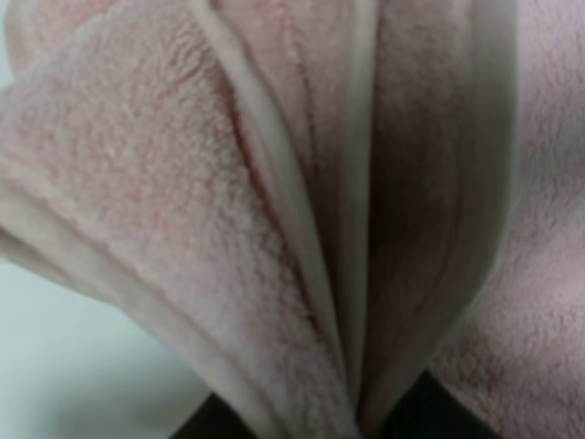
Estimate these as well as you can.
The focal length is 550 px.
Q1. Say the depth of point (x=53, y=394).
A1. 0.14 m

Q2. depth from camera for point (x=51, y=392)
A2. 0.14 m

